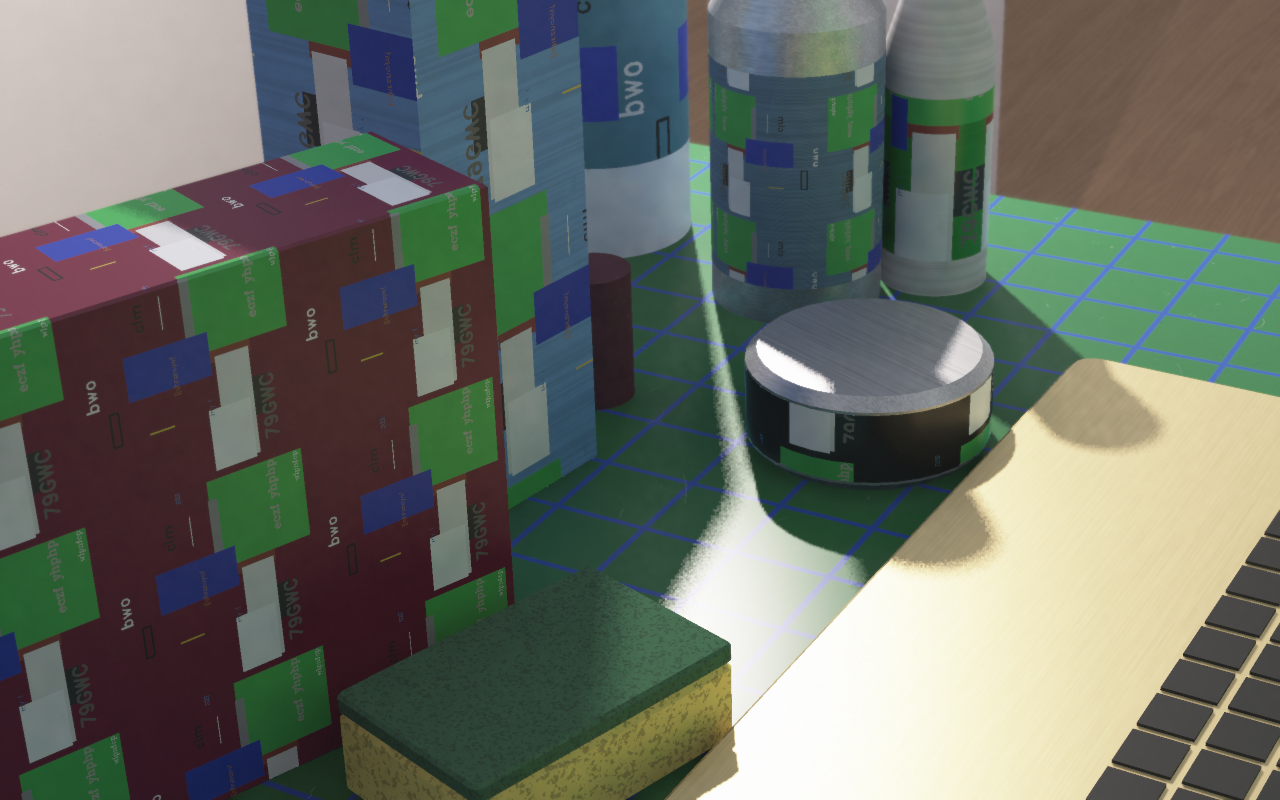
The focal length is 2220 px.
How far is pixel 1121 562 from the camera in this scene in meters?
0.67

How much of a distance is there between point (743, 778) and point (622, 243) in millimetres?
373

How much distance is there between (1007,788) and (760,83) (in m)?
0.33

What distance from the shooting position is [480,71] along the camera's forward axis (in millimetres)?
667

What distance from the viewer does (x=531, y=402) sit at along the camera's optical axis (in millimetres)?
730

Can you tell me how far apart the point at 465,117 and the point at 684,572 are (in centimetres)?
15.7

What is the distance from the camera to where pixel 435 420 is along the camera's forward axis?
0.60 meters

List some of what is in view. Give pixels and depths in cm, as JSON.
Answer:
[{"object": "sponge", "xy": [542, 702], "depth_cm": 58.3}]

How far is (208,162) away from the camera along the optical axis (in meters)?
2.10

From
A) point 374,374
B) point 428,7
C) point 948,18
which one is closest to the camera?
point 374,374

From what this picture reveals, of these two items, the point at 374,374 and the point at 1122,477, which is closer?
the point at 374,374

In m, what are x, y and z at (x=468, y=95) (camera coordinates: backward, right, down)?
(-0.665, -0.051, -0.091)

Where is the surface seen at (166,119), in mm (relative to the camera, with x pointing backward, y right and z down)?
(-2036, -434, -257)

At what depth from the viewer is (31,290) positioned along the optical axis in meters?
0.53

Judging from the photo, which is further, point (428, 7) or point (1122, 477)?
point (1122, 477)

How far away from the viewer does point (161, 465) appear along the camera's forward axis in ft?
1.81

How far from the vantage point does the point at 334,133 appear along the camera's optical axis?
0.68 metres

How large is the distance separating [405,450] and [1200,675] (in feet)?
0.75
